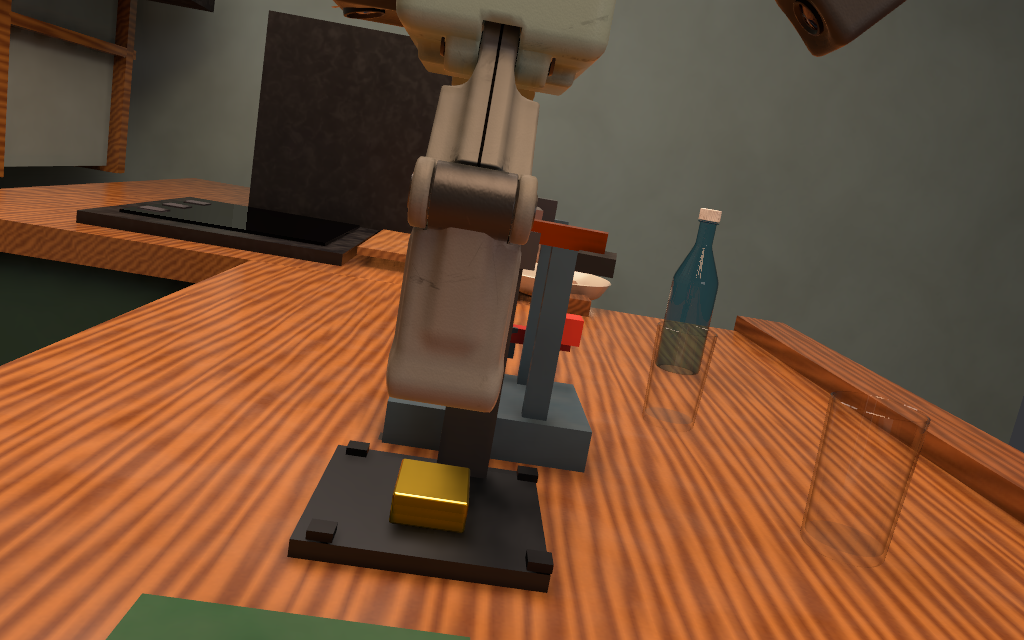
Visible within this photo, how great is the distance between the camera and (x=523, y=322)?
1.322 meters

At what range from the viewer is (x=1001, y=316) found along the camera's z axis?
3440 mm

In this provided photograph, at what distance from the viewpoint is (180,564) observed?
1.464 feet

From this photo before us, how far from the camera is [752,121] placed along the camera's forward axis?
3.238 meters

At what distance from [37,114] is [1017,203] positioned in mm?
3679

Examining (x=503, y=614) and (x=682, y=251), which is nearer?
(x=503, y=614)

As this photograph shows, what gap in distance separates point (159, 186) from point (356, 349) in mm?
1843

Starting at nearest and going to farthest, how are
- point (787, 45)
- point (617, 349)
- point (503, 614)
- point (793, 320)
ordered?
point (503, 614) < point (617, 349) < point (787, 45) < point (793, 320)

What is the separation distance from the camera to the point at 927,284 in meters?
3.400

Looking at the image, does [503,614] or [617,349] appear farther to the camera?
[617,349]

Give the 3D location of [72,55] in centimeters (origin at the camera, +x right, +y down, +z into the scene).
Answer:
(-131.9, -79.4, 235.1)

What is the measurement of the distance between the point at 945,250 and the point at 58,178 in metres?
3.727

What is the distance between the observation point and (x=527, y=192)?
6.38 inches

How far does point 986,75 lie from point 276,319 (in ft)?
10.861

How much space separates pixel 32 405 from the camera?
0.630 m

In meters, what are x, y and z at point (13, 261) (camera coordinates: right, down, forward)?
(-0.952, -0.112, 1.496)

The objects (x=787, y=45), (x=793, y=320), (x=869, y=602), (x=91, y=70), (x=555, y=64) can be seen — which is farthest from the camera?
(x=793, y=320)

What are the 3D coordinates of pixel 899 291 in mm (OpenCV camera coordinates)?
(1683, -124, 3402)

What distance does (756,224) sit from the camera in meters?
3.323

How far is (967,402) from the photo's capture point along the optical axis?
11.531ft

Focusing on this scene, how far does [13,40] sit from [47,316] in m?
0.993

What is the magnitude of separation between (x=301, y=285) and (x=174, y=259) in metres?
0.319

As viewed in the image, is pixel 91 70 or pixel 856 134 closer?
pixel 91 70
